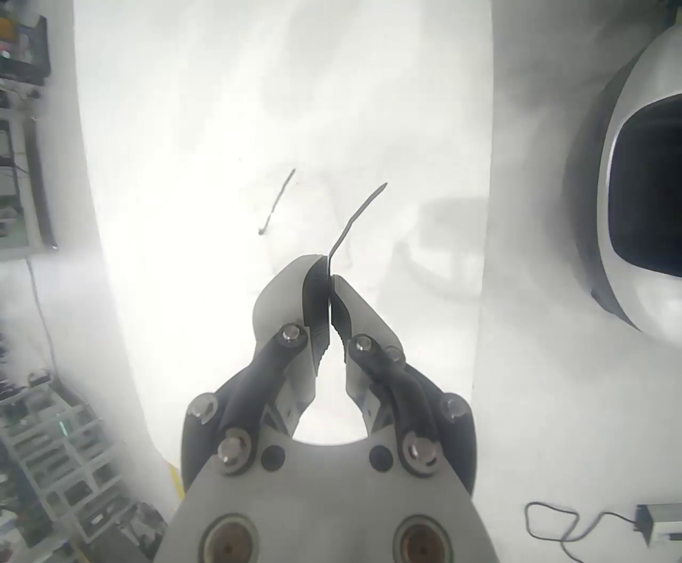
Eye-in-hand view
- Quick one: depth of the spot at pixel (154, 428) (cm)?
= 52.3
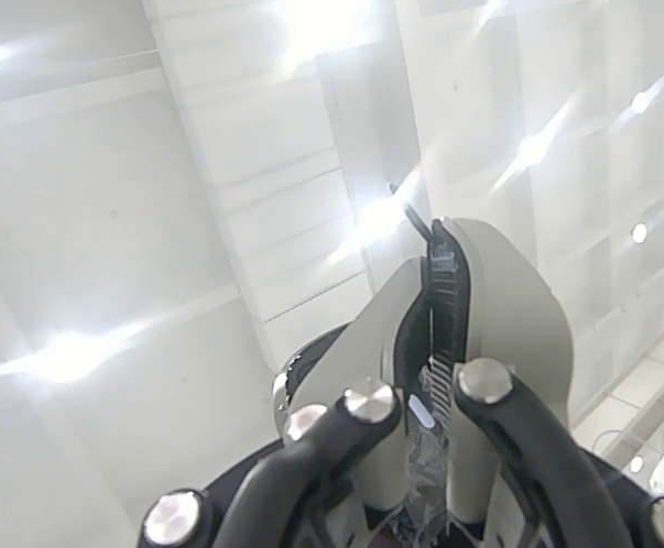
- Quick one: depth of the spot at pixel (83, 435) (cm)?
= 490.1
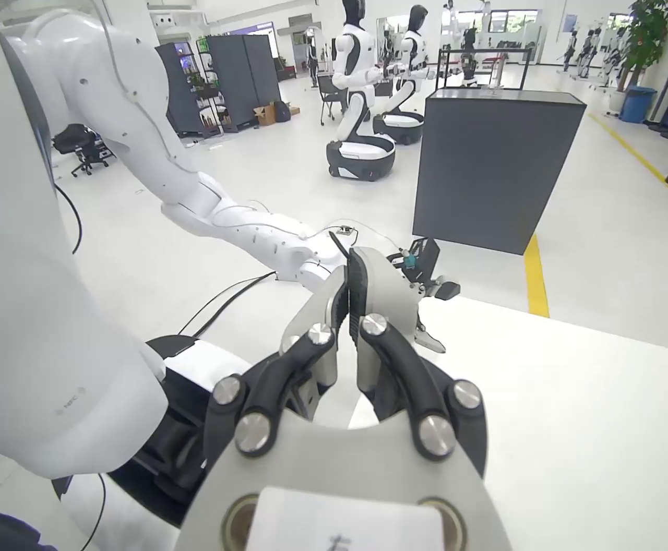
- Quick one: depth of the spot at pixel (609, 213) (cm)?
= 194.9
